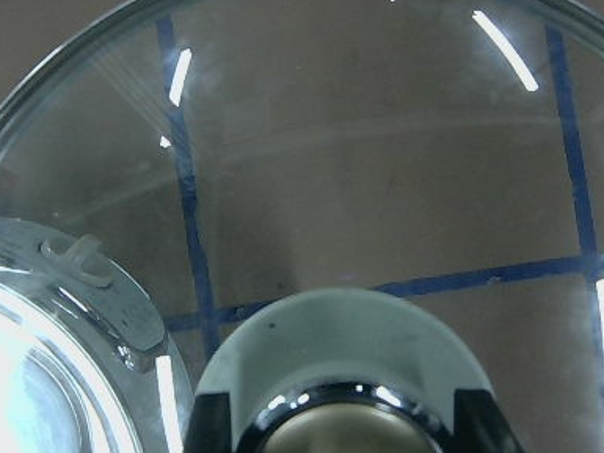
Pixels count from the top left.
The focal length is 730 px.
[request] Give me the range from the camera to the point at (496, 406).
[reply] Roughly 149 mm from the viewpoint.
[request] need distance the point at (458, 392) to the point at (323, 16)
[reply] 297 mm or so.
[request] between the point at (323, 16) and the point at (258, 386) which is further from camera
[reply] That would be the point at (323, 16).
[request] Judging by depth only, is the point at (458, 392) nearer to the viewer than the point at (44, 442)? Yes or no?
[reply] Yes
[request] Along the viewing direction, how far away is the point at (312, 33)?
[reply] Maybe 408 mm.
